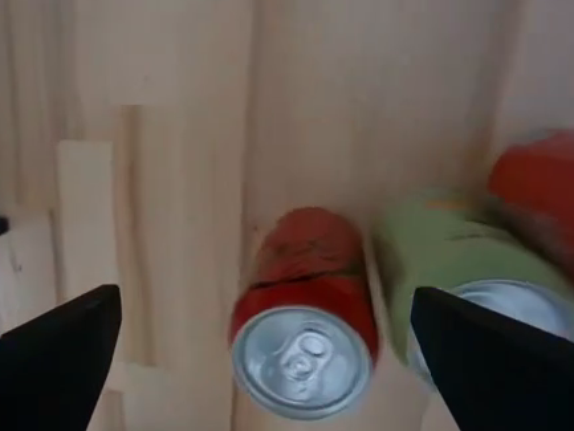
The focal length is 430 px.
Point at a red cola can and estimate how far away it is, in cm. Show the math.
Pixel: (304, 340)
Edges: (231, 326), (369, 303)
Apparent size = sqrt((369 - 231)^2 + (326 - 303)^2) = 140 px
Real size: about 5.8 cm
Distance = focal length * real size / apparent size = 430 * 5.8 / 140 = 17.8 cm
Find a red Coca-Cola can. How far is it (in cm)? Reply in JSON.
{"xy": [572, 177], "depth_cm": 16.9}
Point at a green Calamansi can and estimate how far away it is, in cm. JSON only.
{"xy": [446, 248], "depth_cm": 16.6}
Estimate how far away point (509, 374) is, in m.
0.075
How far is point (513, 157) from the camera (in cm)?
22.1
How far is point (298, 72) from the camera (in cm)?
25.1
